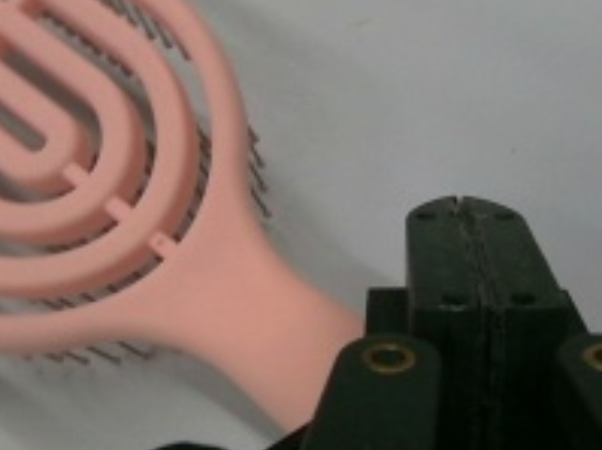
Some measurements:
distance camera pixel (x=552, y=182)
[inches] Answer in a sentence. Pixel (x=552, y=182) is at a depth of 5.4 in.
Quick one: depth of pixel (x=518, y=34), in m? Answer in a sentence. The range from the camera to pixel (x=518, y=34) is 0.155 m.
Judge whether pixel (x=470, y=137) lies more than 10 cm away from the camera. Yes
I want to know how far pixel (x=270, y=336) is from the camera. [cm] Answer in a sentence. Seen from the camera, pixel (x=270, y=336) lies at a depth of 9.9 cm.
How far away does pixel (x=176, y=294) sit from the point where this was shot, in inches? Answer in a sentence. Measured from the camera, pixel (x=176, y=294) is 4.4 in away.
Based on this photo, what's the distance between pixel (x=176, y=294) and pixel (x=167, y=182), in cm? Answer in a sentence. The segment joining pixel (x=176, y=294) and pixel (x=167, y=182) has a length of 1.9 cm.
